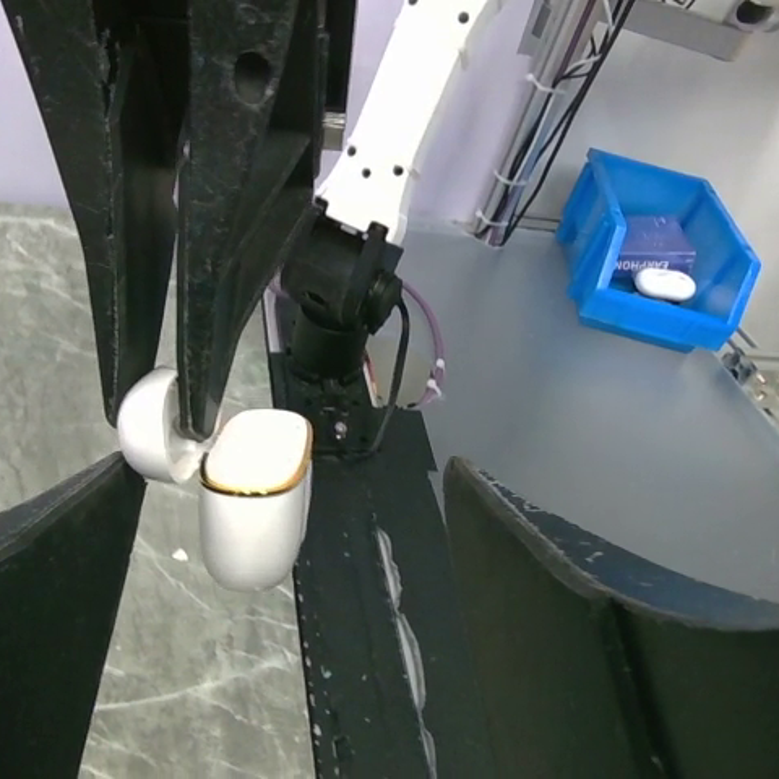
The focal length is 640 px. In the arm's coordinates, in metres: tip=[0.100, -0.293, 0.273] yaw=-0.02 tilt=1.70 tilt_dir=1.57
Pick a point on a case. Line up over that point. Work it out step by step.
Case: pixel (257, 520)
Going straight down, the gripper lands at: (292, 469)
Offset right in the image ~ -0.008 m
Offset up in the image ~ -0.021 m
Image right, in the arm's axes = (cos(yaw), sin(yaw)) = (cos(-0.02), sin(-0.02)) = (1.000, -0.020)
Image up, in the arm's axes = (-sin(yaw), cos(yaw)) = (0.020, 1.000)
Move = offset right * image right + offset up * image up = -0.008 * (1.000, -0.020) + (-0.021) * (0.020, 1.000) = (-0.008, -0.021) m
New position = tip + move = (0.100, -0.293) + (-0.008, -0.021) = (0.092, -0.314) m
Distance to move = sqrt((-0.008)**2 + (-0.021)**2) = 0.022 m
Lined up before moving (within 0.02 m)? 0.022 >= 0.02, so no
